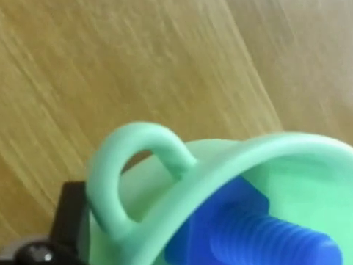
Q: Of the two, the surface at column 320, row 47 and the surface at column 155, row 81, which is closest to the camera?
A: surface at column 155, row 81
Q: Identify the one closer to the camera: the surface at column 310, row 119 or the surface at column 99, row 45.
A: surface at column 99, row 45
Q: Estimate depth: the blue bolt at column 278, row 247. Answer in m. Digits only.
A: 0.187
